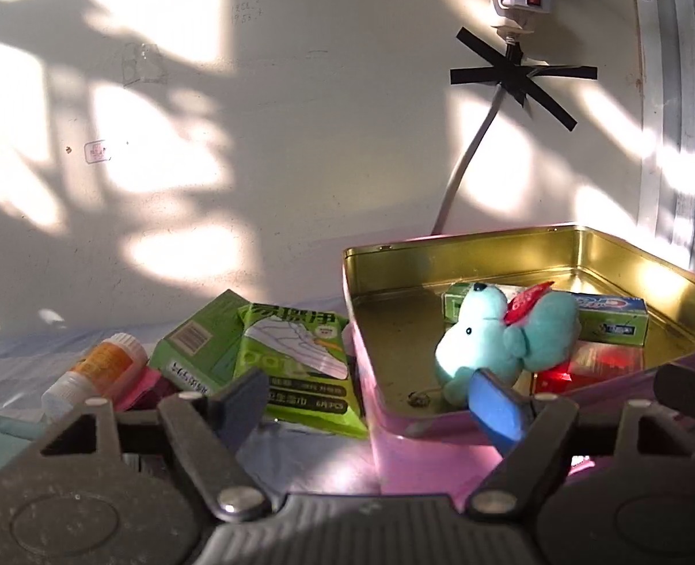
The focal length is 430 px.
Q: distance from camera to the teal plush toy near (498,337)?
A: Maybe 25.9 cm.
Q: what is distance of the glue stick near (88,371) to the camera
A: Maybe 28.6 cm.
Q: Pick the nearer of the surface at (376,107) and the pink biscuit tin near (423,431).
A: The pink biscuit tin near (423,431) is closest.
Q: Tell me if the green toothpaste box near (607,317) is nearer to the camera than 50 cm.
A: yes
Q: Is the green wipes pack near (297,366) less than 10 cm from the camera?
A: no
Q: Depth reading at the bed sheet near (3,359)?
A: Close to 40.0 cm.
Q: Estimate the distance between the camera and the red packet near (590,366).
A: It's roughly 26.8 cm from the lens.
